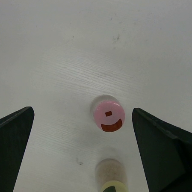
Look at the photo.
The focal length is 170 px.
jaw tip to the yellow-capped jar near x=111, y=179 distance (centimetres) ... 18.4
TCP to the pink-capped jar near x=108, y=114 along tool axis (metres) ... 0.048
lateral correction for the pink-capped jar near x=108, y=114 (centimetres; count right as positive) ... 3.4
